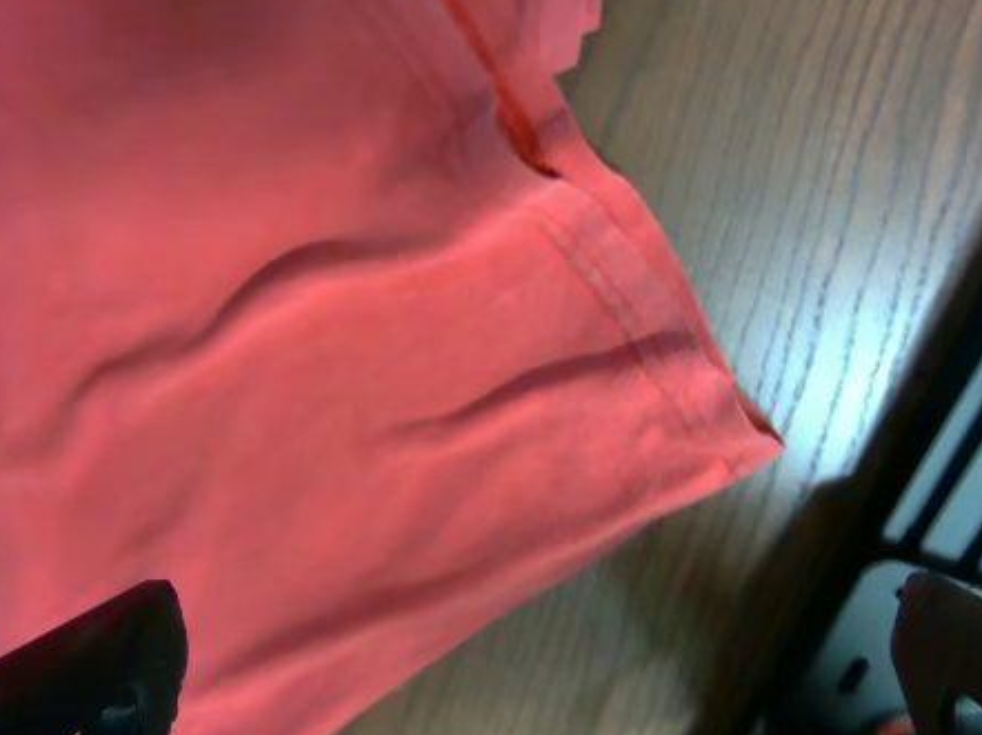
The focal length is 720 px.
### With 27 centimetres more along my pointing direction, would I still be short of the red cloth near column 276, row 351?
No

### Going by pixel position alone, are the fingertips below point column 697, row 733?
No

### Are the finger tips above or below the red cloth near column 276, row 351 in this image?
Below

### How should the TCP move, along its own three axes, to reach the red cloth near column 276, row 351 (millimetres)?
Left 89 millimetres / down 25 millimetres / forward 155 millimetres

